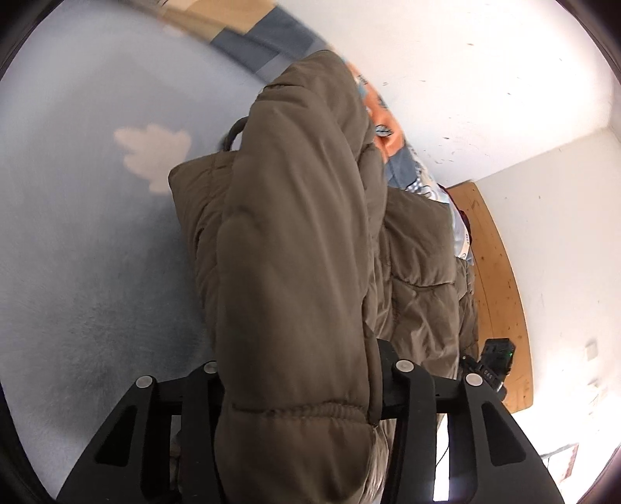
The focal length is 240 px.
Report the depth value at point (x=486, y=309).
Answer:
About 90.8 cm.
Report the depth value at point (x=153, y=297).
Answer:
About 14.3 cm.
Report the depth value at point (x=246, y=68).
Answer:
About 31.3 cm.
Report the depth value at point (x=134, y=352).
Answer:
About 11.8 cm.
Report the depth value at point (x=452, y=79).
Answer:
About 62.7 cm.
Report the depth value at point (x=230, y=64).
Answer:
About 29.1 cm.
